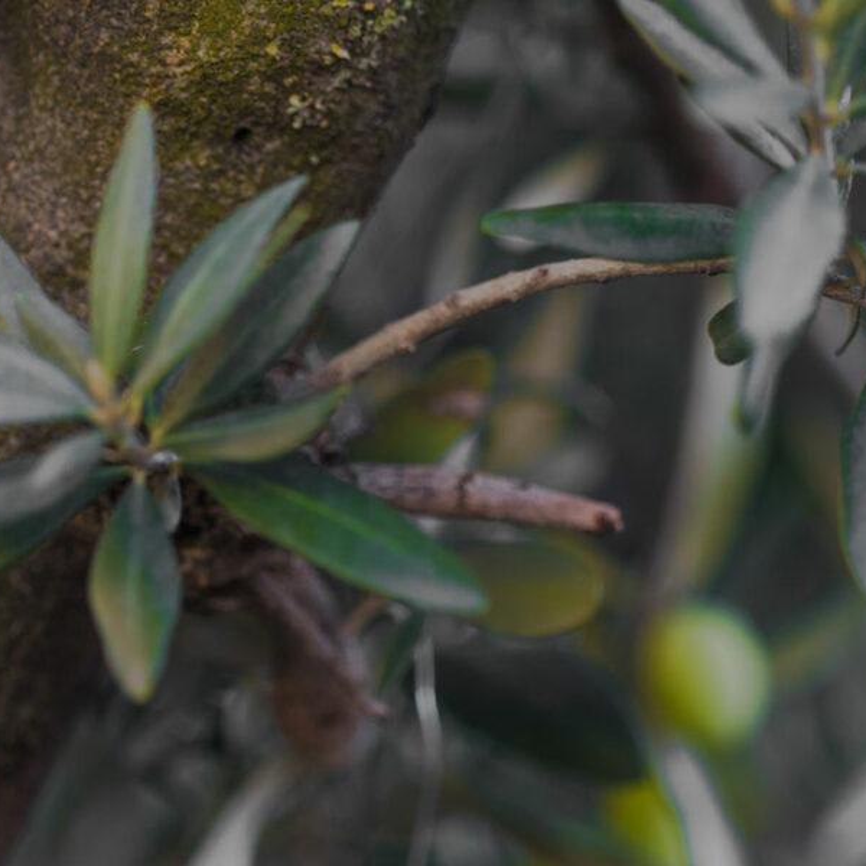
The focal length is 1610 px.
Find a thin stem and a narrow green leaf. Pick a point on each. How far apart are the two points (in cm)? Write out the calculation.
Thin stem: at (481, 302), depth ≈ 26.7 cm
Narrow green leaf: at (344, 533), depth ≈ 22.9 cm
Gap across the image ≈ 4.1 cm
Depth gap = 26.7 - 22.9 = 3.8 cm
Total distance = √(gap across the image² + depth gap²) = √(4.1² + 3.8²) = 5.6 cm
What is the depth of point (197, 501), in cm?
28.5
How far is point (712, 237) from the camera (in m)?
0.236
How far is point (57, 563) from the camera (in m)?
0.294
